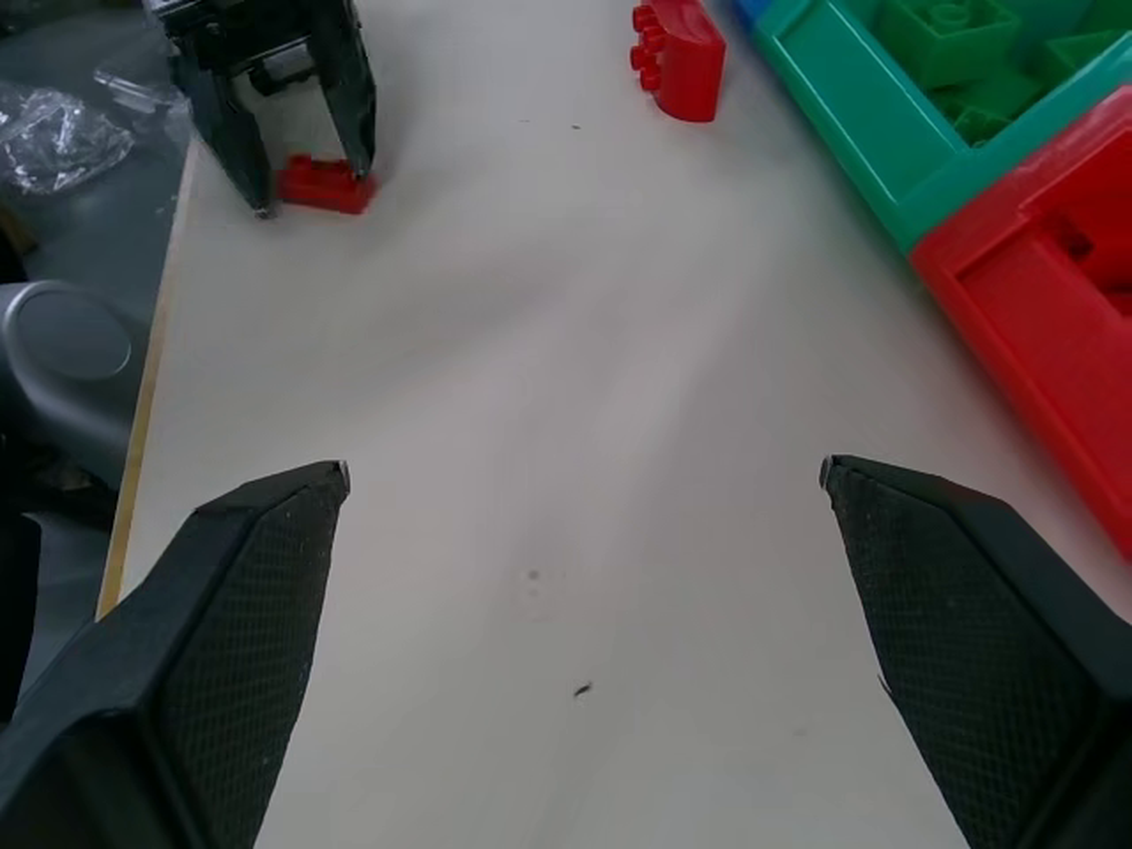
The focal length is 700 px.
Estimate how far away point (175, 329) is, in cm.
22.3
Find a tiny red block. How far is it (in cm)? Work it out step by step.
Location: (315, 184)
Endpoints: (281, 175), (373, 192)
Apparent size = √((373 − 281)² + (192 − 175)²) = 94 px
True size ≈ 3.3 cm
Depth = focal length × true size / apparent size = 700 × 3.3 / 94 = 24.6 cm
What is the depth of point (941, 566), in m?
0.074
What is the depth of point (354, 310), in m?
0.229
